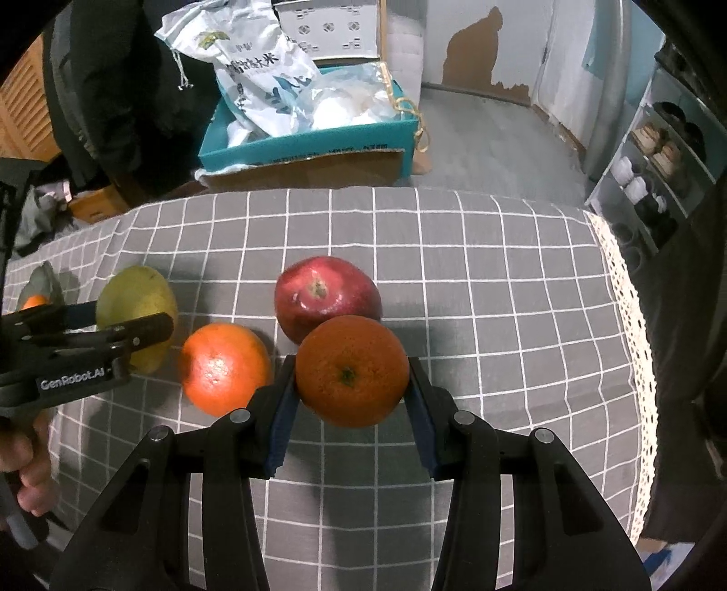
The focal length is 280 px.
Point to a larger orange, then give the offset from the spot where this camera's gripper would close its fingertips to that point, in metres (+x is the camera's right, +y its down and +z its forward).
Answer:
[225, 368], offset (-0.077, 0.009, 0.024)

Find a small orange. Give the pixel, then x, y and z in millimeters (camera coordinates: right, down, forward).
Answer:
(352, 371), at (0, 25, 88)

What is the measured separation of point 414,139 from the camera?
1.256 ft

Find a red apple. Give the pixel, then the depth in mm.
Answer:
(318, 287), 168 mm

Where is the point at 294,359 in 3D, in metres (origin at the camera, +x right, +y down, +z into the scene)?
(-0.023, 0.026, 0.108)

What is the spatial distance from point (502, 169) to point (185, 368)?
42.17 inches

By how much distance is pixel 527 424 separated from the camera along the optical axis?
16.8 centimetres

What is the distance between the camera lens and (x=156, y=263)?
240mm

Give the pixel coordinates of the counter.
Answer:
(500,282)

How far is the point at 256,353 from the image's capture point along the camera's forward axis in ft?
0.55

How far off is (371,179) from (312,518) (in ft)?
1.54

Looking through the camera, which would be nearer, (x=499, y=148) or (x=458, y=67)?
(x=499, y=148)

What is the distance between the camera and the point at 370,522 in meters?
0.14

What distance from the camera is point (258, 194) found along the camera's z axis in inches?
9.87

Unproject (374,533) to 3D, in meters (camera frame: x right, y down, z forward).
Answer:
(0.016, 0.164, 0.140)

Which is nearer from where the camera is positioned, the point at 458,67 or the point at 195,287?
the point at 195,287

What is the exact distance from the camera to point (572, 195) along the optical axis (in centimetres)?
78.9

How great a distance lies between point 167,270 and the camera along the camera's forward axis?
0.24m

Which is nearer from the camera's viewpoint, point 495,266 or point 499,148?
point 495,266

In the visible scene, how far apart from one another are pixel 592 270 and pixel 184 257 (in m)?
0.41

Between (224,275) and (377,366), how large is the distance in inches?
7.80

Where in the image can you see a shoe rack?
(654, 168)
